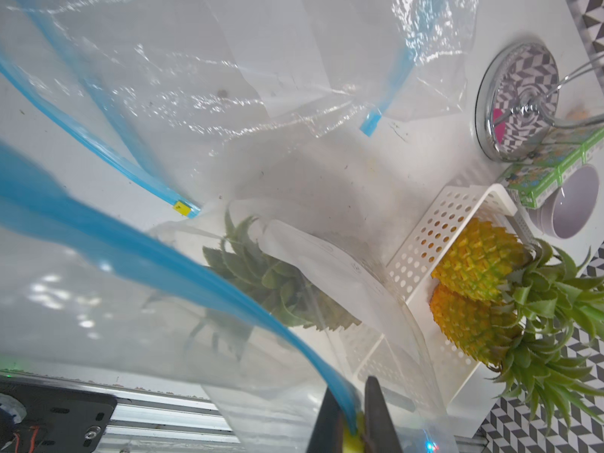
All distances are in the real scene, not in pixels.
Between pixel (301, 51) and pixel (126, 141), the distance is 18.9 cm.
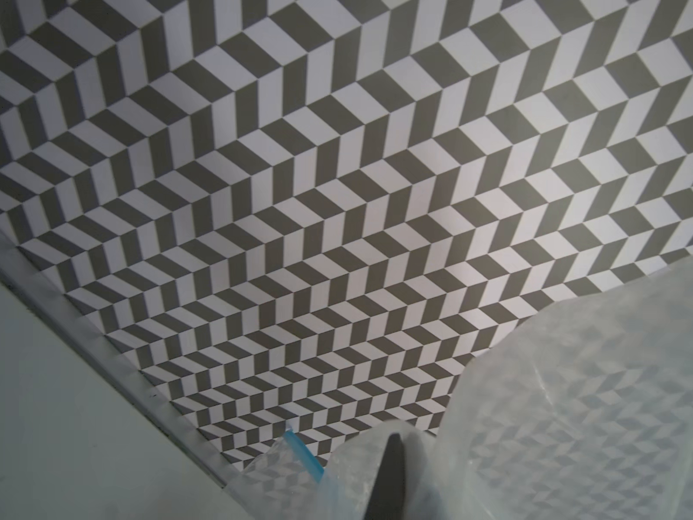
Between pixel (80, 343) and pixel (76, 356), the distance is 1.2 cm.
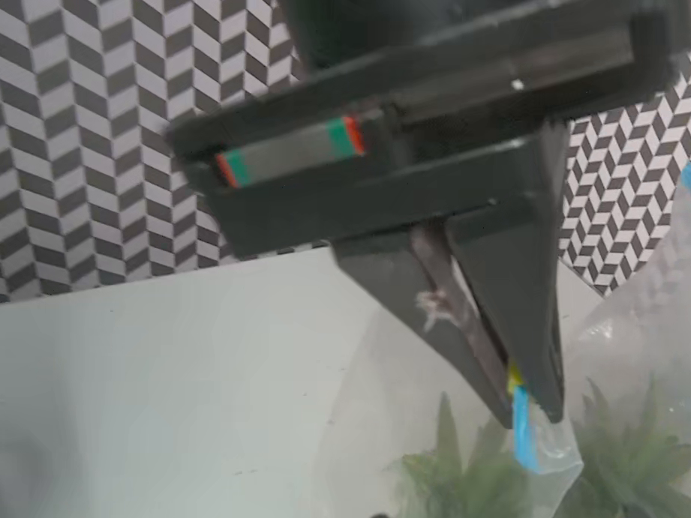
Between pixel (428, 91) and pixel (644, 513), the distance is 7.7 cm.
